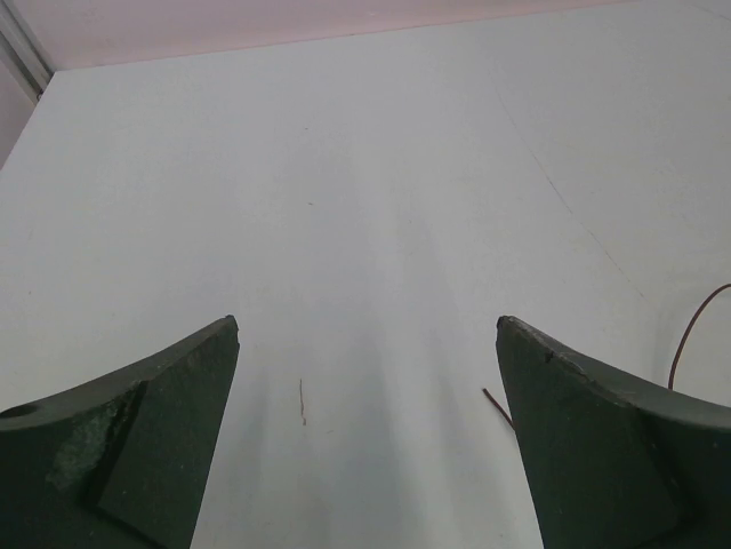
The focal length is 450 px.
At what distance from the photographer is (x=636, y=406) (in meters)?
0.077

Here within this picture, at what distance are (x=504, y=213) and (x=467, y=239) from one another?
0.119ft

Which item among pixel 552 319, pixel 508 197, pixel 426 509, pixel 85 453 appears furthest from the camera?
pixel 508 197

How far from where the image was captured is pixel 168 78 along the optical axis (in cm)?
45.9

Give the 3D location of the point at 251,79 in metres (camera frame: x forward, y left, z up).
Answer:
(0.443, 0.118, 0.198)

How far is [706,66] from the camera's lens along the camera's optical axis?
40.3 cm

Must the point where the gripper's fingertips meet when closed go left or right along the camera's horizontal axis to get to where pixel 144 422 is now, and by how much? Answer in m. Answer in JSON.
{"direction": "left", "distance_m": 0.044}

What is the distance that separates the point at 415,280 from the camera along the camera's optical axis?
0.277 metres

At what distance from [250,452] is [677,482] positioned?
0.647 feet

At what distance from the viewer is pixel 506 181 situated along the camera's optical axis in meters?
0.327

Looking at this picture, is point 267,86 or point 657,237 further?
point 267,86

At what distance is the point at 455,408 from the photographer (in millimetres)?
228

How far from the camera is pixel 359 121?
385 millimetres

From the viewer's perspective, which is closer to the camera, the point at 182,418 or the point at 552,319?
the point at 182,418

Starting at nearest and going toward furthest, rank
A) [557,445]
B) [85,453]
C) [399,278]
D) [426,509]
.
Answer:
[85,453] < [557,445] < [426,509] < [399,278]

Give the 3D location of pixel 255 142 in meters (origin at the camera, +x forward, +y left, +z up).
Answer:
(0.378, 0.097, 0.115)

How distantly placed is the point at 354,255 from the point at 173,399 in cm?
19.8

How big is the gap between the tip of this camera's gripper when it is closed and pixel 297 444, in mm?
103

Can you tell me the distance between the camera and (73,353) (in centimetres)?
26.2

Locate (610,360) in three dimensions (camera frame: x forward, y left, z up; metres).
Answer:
(0.238, -0.129, -0.044)

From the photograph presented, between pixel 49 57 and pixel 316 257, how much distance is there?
423mm

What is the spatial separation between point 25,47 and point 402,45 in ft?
1.294

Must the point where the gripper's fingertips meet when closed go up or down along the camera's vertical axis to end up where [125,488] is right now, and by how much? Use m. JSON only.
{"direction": "down", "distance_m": 0.022}

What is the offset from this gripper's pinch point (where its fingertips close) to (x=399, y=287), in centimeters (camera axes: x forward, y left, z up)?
(12.6, -2.0, 1.2)

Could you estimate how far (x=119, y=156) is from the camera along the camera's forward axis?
379 mm

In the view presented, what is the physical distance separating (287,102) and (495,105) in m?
0.188

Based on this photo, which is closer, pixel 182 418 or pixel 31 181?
pixel 182 418
